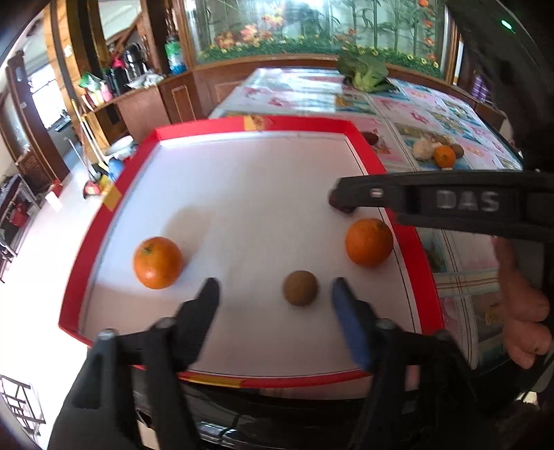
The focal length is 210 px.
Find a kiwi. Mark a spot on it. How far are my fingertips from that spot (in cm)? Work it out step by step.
Where the fingertips would meet: at (274, 283), depth ≈ 13.1 cm
Kiwi: at (300, 288), depth ≈ 11.6 cm
Ahead = object depth - fingertip depth = 11.6 - 13.1 = -1.5 cm
Right of the fingertips ≈ 1.5 cm
Down from the fingertips ≈ -0.1 cm
Distance = √(ahead² + right² + down²) = √((-1.5)² + 1.5² + (-0.1)²) = 2.1 cm
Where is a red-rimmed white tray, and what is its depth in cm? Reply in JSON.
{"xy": [103, 215], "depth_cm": 14.9}
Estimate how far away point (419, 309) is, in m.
0.109
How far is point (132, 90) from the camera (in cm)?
93.8
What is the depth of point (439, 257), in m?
0.140
